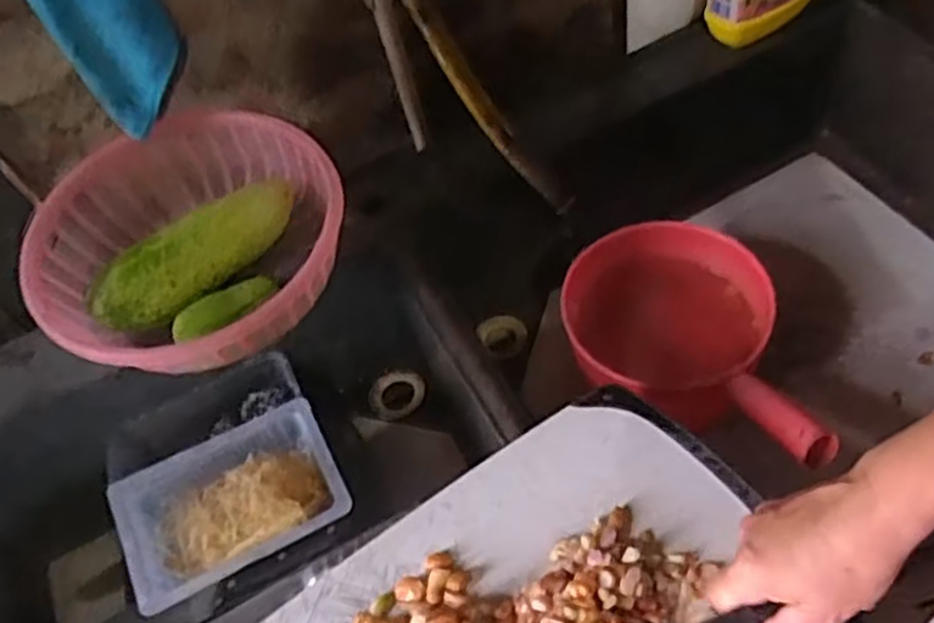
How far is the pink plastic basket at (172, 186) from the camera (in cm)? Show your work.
Opposite edges: (20, 244), (339, 244)
Actual span ≈ 29.1 cm
Span in the image = 339 - 20 = 319 px
Focal length ≈ 770 px
Depth = focal length * actual span / span in the image = 770 * 29.1 / 319 = 70.2 cm
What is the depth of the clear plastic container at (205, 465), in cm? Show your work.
Opposite edges: (123, 556), (333, 458)
Actual span ≈ 18.6 cm
Span in the image = sqrt((333 - 123)^2 + (556 - 458)^2) = 232 px
Depth = focal length * actual span / span in the image = 770 * 18.6 / 232 = 61.7 cm
